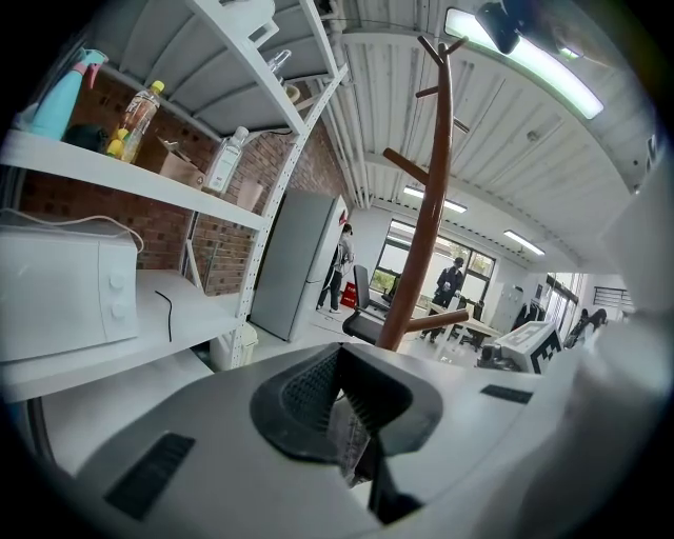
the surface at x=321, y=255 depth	1.416 m
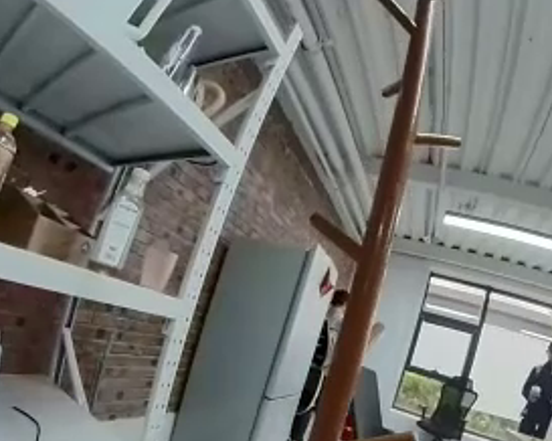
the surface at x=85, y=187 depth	1.118 m
